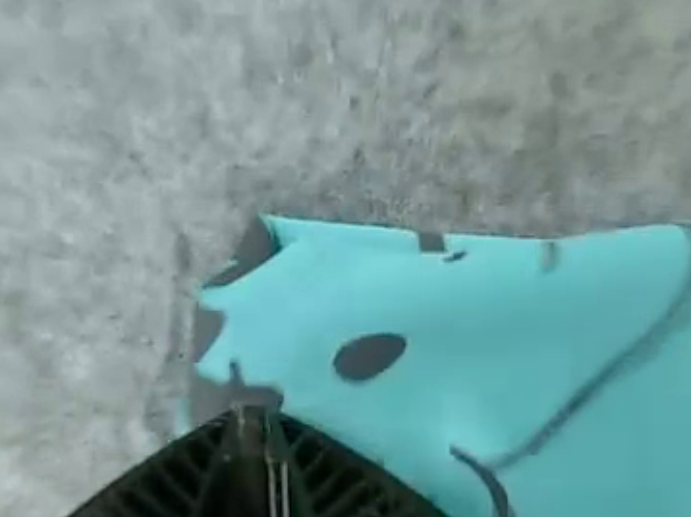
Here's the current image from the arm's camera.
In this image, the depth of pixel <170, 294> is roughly 6 inches.
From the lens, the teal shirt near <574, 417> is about 5 inches away.
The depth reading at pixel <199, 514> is 4 inches.
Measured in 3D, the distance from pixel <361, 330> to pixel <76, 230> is 2 inches.
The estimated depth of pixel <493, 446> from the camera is 5 inches.
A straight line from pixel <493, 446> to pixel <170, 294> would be 2 inches long.
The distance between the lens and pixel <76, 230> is 5 inches.
